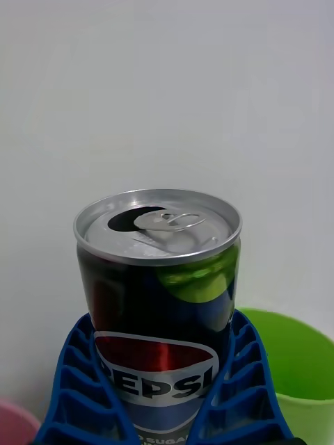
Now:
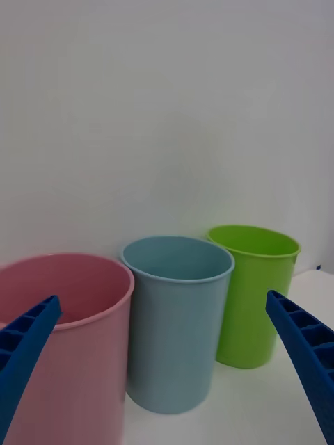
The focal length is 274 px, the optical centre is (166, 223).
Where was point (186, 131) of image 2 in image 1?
[181, 186]
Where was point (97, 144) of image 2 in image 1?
[28, 215]
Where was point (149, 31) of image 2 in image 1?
[125, 37]
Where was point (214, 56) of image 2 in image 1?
[226, 80]
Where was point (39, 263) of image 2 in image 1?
out of view
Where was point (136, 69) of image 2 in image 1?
[102, 94]
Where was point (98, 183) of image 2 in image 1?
[31, 274]
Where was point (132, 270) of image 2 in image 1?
out of view
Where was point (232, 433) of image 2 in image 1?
out of view
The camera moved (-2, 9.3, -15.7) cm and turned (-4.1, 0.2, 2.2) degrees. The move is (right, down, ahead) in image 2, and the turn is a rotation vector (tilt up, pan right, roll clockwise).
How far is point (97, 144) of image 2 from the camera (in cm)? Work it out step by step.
In image 1: (28, 215)
Lens distortion: small
Without the rotation = (28, 215) rotated by (4.1, -0.2, -2.2) degrees = (26, 201)
Shift in x = 26 - 97 = -71 px
Pixels from centre = 26 - 166 = -140 px
Depth = (focal length * move right - pixels from centre * move ahead) / shift = (274 * (-2) - (-140) * (-15.7)) / (-71) = (-548 - 2198) / (-71) = -2746 / (-71) = 38.7 cm
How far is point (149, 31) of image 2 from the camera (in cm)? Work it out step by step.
In image 1: (125, 37)
Lens distortion: small
Without the rotation = (125, 37) rotated by (4.1, -0.2, -2.2) degrees = (114, 9)
Shift in x = 114 - 149 = -35 px
Pixels from centre = 114 - 166 = -52 px
Depth = (focal length * move right - pixels from centre * move ahead) / shift = (274 * (-2) - (-52) * (-15.7)) / (-35) = (-548 - 816.4) / (-35) = -1364.4 / (-35) = 39.0 cm
